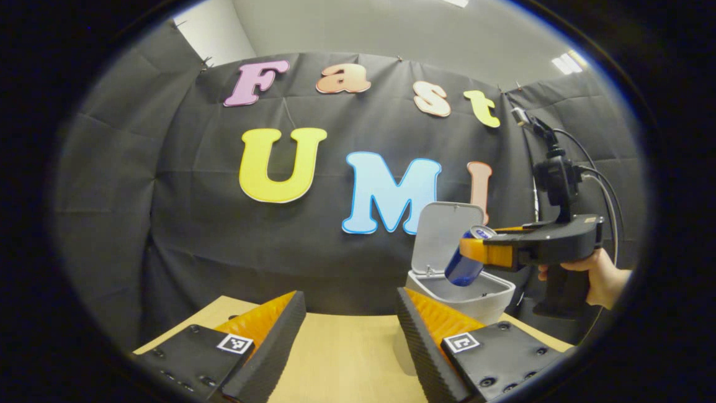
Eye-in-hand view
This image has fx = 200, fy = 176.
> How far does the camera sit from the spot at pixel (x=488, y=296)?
I'd say 0.286 m.
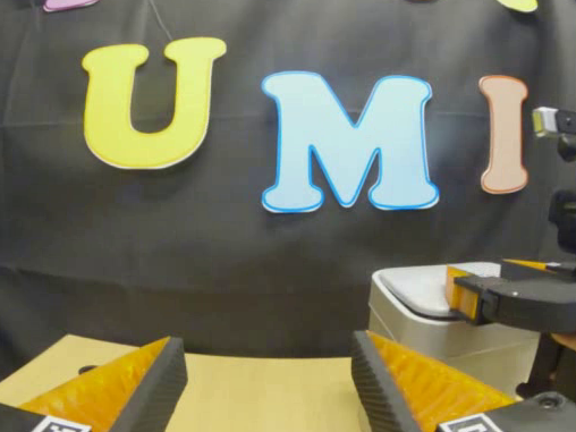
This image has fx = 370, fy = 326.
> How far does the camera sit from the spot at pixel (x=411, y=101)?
I'd say 0.762 m.
